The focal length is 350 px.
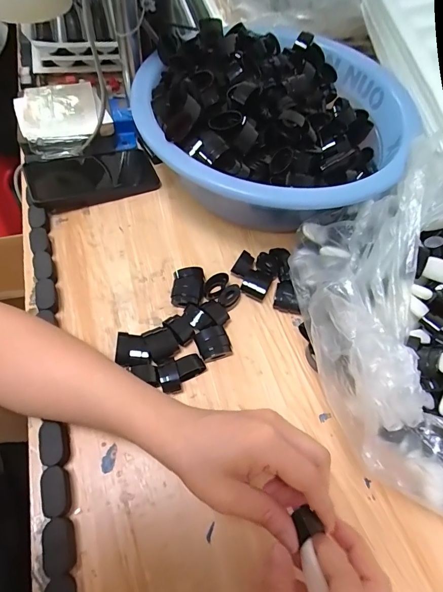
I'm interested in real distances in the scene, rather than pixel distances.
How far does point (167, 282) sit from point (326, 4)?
1.735ft

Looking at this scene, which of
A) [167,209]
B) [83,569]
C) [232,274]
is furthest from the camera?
[167,209]

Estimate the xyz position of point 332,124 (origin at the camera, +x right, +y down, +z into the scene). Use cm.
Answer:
(13.8, -21.3, 43.8)

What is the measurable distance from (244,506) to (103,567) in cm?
14.0

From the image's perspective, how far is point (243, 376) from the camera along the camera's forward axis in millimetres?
364

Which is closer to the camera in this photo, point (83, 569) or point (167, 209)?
point (83, 569)

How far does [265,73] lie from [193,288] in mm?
314

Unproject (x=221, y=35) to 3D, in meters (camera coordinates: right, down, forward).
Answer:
(0.000, -0.355, 0.481)

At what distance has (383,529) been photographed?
30.0 centimetres

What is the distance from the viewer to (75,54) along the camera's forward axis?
591 mm

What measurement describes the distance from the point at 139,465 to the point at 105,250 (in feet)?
0.81

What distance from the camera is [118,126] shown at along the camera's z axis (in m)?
0.52

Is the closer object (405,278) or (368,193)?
(405,278)

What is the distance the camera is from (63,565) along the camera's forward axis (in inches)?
10.10

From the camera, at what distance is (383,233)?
31.1cm

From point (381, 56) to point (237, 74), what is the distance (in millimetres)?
231

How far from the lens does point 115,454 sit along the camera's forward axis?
313 mm

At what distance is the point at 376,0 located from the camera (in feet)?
1.74

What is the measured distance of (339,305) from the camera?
10.65 inches

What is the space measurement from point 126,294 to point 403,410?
291 millimetres

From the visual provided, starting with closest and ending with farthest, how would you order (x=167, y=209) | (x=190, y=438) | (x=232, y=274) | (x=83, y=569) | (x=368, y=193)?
(x=190, y=438)
(x=83, y=569)
(x=368, y=193)
(x=232, y=274)
(x=167, y=209)

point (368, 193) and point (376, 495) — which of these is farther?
point (368, 193)

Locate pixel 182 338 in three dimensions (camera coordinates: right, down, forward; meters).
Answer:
(-0.041, 0.045, 0.367)
